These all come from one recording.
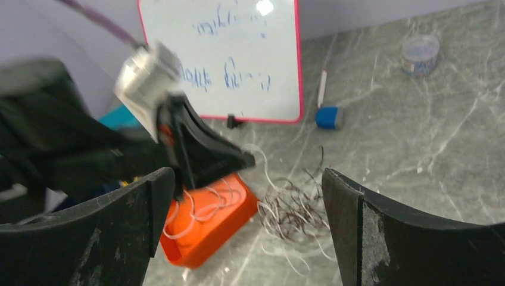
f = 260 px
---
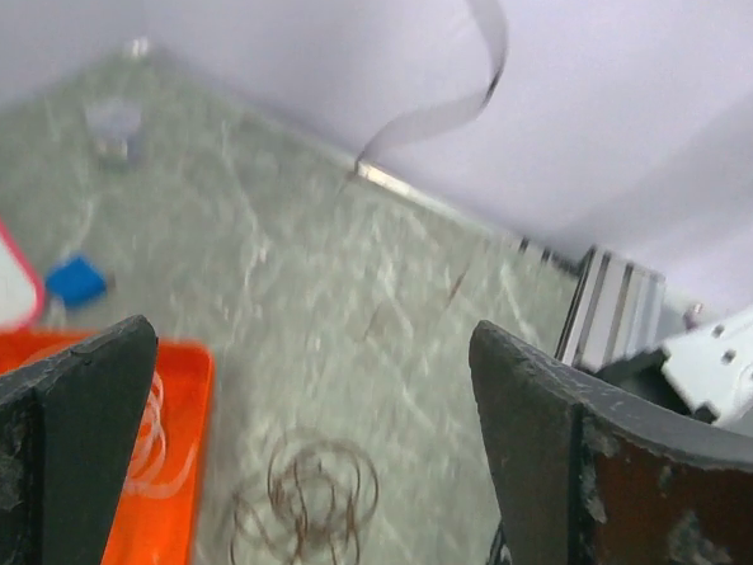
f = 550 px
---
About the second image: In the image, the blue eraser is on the left.
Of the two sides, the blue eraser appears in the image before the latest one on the right.
